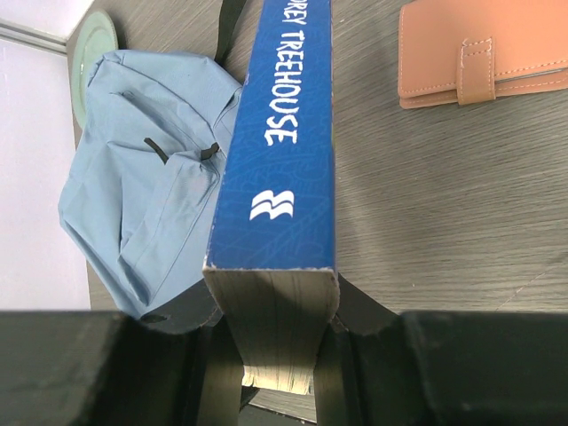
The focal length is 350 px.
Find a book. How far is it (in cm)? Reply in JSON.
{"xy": [284, 133], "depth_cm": 8.2}
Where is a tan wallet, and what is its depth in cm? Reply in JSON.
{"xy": [479, 53], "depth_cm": 21.5}
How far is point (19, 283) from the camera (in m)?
0.69
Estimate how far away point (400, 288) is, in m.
0.28
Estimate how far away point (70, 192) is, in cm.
50.2
